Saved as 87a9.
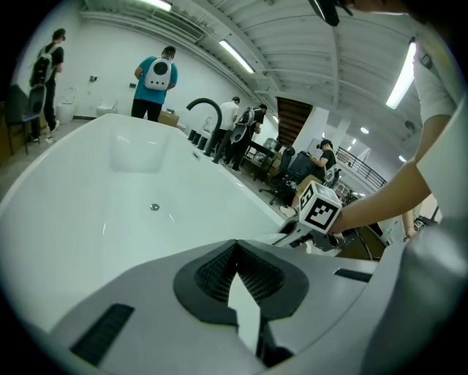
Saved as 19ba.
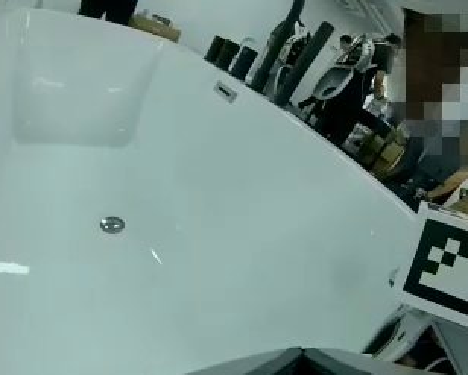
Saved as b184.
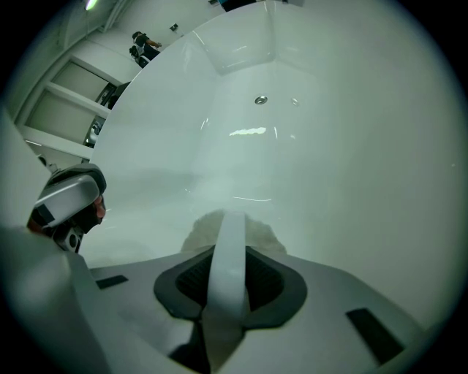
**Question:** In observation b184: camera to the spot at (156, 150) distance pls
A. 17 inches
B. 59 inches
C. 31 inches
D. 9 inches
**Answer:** A

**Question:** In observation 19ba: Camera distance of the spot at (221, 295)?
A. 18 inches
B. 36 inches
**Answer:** A

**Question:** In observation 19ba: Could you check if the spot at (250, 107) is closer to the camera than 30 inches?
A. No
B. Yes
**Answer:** B

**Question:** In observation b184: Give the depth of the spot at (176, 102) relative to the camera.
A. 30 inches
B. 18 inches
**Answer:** B

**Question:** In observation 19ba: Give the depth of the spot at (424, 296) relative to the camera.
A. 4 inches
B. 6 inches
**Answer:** A

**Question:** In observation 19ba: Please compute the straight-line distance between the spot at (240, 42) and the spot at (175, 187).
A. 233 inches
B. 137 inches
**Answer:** B

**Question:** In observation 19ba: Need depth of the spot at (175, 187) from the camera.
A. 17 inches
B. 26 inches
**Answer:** B

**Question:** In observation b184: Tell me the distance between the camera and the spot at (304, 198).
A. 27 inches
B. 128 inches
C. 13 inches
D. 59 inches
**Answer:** C

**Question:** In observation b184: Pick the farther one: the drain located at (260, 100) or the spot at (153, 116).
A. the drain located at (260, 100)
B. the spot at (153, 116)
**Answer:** A

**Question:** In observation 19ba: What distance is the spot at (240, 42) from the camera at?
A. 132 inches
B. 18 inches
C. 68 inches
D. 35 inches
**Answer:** A

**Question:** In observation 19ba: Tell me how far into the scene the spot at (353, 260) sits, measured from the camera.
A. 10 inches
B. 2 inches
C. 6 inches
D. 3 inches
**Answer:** A

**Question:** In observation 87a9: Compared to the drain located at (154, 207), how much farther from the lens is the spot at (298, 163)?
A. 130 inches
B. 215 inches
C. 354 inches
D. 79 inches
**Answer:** D

